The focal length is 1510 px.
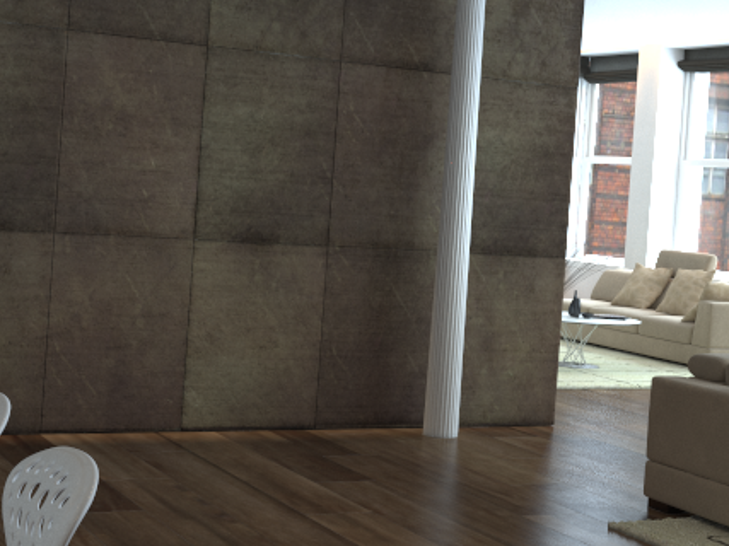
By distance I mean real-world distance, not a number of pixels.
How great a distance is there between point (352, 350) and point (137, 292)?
126cm

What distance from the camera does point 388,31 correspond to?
8.30 metres

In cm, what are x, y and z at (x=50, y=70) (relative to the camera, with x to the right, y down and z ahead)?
(-154, -100, 755)

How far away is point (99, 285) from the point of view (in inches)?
305

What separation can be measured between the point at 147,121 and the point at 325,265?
48.9 inches

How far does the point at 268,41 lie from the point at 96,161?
1.11 meters

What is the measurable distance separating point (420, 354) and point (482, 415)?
1.82 feet

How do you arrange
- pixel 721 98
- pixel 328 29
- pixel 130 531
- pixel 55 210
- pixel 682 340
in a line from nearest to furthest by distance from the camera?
pixel 130 531
pixel 55 210
pixel 328 29
pixel 682 340
pixel 721 98

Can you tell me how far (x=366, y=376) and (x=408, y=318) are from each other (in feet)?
1.33

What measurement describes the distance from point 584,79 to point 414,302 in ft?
30.2

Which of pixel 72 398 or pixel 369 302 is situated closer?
pixel 72 398

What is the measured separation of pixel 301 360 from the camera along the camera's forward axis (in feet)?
27.0

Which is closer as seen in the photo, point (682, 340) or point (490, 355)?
point (490, 355)

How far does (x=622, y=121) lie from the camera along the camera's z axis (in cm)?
1664

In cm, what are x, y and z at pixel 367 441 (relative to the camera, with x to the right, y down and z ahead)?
(2, 88, 805)

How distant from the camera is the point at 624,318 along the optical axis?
12127mm

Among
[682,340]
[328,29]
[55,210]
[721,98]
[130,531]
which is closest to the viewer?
[130,531]

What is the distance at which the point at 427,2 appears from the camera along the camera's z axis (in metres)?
8.38

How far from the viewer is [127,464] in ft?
23.0

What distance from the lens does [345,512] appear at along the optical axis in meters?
6.27

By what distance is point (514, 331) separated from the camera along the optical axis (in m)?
8.79

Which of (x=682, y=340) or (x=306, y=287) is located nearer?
(x=306, y=287)

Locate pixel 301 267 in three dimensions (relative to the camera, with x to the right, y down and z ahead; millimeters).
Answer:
(-335, -34, 8196)
